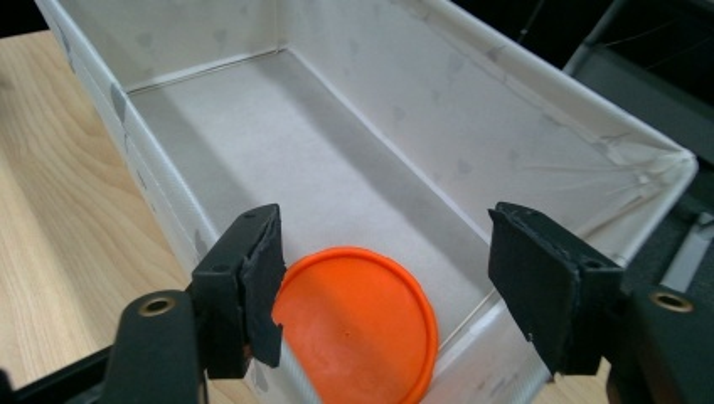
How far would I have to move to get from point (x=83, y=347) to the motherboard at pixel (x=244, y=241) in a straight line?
motherboard not visible
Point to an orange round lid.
(x=354, y=324)
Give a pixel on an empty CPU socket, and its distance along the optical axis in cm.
empty CPU socket not visible
